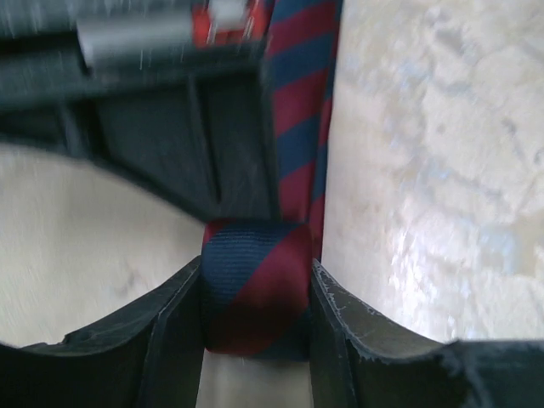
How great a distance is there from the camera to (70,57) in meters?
0.095

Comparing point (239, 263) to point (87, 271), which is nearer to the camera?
point (239, 263)

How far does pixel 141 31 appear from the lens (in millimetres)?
94

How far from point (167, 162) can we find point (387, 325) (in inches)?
3.35

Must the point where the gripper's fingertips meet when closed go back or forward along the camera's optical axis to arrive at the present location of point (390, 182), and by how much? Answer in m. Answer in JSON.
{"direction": "forward", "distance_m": 0.032}

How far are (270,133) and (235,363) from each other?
9.4cm

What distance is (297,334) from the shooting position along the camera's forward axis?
4.96 inches

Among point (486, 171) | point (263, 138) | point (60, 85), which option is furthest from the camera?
point (486, 171)

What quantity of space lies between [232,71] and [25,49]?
5.3 centimetres

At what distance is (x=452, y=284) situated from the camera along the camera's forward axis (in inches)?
6.32

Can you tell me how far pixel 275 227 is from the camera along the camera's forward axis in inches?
5.21

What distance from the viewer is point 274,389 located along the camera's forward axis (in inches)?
5.71

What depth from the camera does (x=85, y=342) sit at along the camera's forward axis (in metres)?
0.068

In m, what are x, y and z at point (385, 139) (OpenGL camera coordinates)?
(0.059, 0.033, -0.190)

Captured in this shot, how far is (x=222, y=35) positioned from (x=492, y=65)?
7.17 inches

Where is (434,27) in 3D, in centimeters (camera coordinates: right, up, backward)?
(9.9, 10.7, -22.0)

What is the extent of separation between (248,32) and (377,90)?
123 millimetres

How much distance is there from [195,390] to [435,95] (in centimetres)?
18.5

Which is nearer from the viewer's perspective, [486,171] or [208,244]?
[208,244]

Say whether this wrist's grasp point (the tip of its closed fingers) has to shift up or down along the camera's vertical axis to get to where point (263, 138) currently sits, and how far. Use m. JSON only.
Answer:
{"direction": "up", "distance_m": 0.047}

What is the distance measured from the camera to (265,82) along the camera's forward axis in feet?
0.360

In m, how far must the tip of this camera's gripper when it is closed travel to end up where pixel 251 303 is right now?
0.027

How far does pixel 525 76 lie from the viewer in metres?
0.206

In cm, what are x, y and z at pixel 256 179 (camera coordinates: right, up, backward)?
(-0.6, 0.9, -13.3)

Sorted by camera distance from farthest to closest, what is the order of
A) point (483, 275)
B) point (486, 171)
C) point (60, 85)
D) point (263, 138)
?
point (486, 171), point (483, 275), point (263, 138), point (60, 85)

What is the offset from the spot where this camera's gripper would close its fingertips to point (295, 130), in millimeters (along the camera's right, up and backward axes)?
(18, 62, -37)

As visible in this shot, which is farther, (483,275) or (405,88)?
(405,88)
